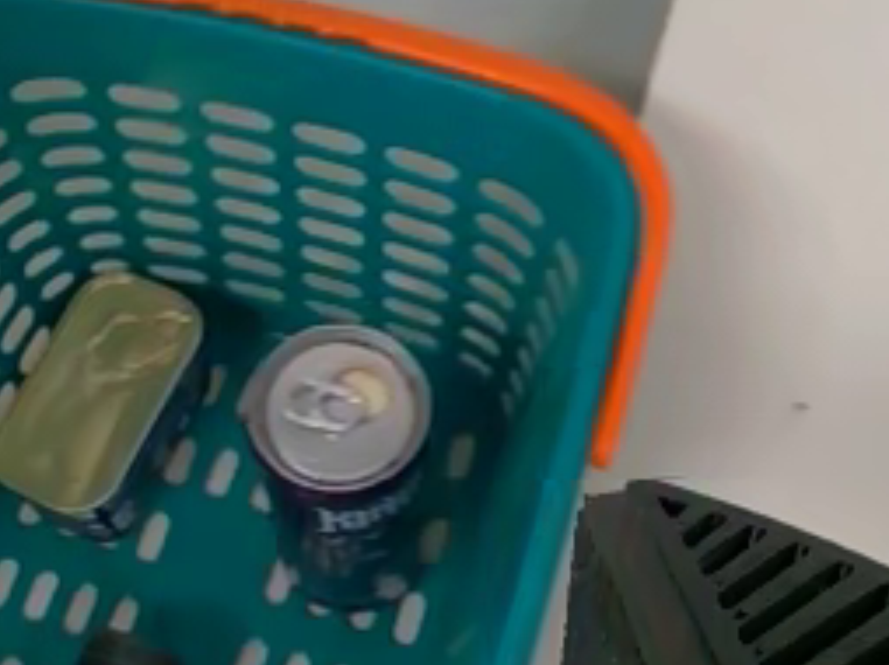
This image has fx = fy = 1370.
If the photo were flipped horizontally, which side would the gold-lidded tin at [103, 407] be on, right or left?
right
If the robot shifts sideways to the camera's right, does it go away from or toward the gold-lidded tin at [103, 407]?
away from
